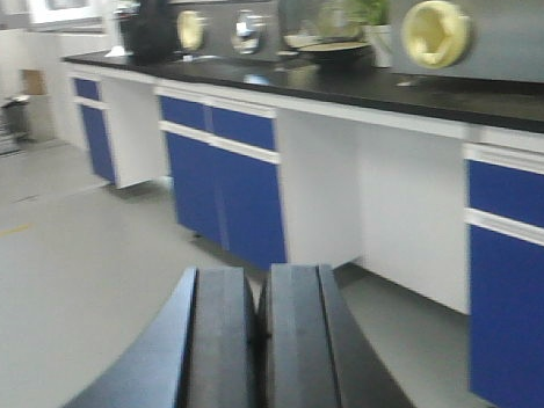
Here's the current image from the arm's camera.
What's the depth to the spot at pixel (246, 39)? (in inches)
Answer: Around 77 in.
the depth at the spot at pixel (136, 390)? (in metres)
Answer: Around 0.08 m.
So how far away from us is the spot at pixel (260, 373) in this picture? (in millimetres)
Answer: Around 90 mm.
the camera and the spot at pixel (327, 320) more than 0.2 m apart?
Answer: No.
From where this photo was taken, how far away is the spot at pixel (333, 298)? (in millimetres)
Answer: Around 107 mm.
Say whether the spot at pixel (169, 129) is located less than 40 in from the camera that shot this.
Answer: No.
